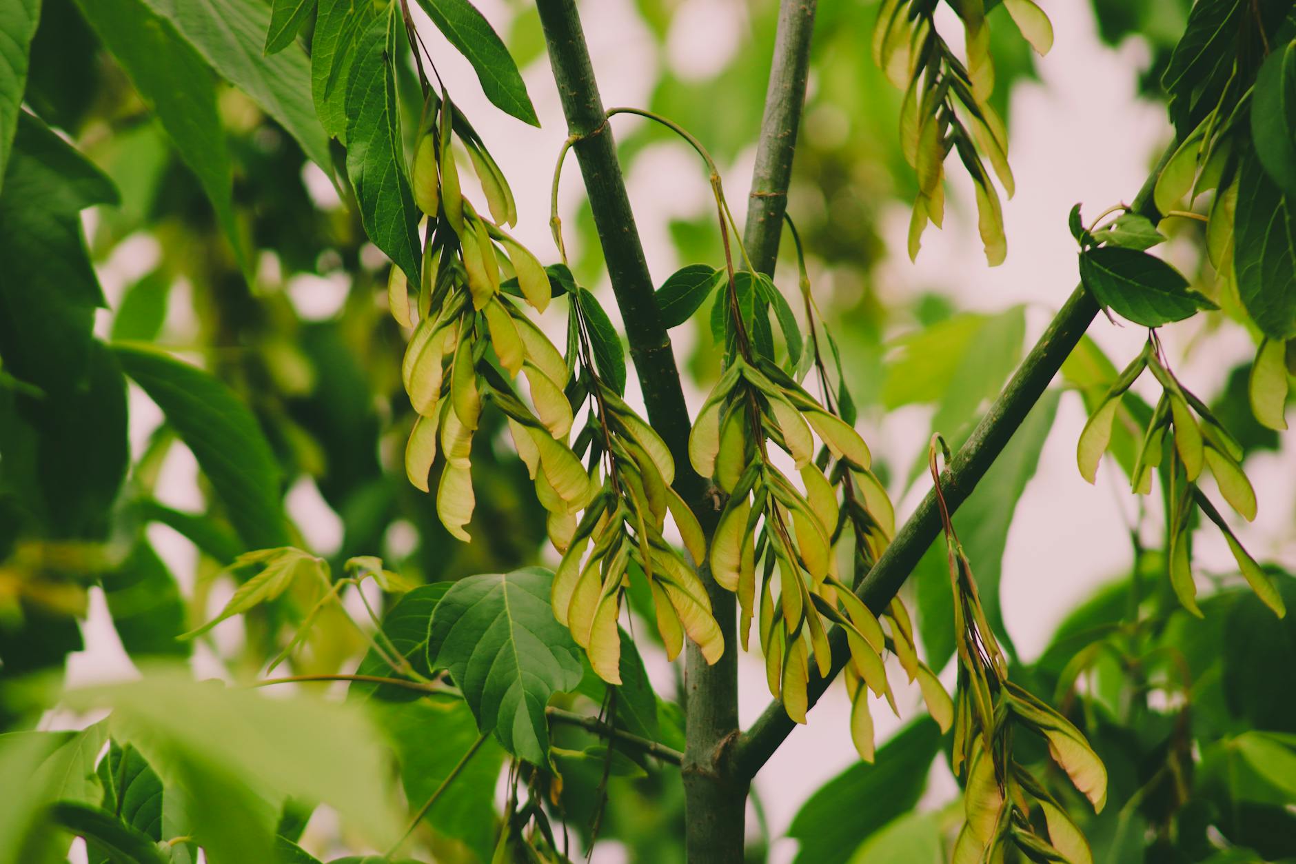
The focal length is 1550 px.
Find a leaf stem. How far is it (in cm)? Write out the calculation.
Location: (615, 734)
Opposite edges: (544, 710), (683, 759)
Span in the image = √((683 − 544)² + (759 − 710)²) = 147 px
True span ≈ 6.0 cm
Distance from the camera = focal length × true span ÷ span in the image = 1550 × 6.0 ÷ 147 = 63.3 cm
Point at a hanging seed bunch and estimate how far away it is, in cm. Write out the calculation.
Location: (477, 332)
Opposite edges: (442, 95), (465, 538)
Span in the image = √((465 − 442)² + (538 − 95)²) = 444 px
True span ≈ 14.5 cm
Distance from the camera = focal length × true span ÷ span in the image = 1550 × 14.5 ÷ 444 = 50.6 cm
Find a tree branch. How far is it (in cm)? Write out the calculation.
Location: (951, 488)
Opposite edges: (744, 774), (1169, 151)
Span in the image = √((1169 − 744)² + (774 − 151)²) = 754 px
True span ≈ 26.8 cm
Distance from the camera = focal length × true span ÷ span in the image = 1550 × 26.8 ÷ 754 = 55.1 cm
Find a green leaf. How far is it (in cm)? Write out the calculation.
Location: (248, 755)
Opposite edges: (64, 698), (388, 799)
Span in the image = √((388 − 64)² + (799 − 698)²) = 339 px
True span ≈ 8.6 cm
Distance from the camera = focal length × true span ÷ span in the image = 1550 × 8.6 ÷ 339 = 39.3 cm
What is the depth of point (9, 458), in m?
0.789
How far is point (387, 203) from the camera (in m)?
0.516
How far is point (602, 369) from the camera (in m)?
0.553
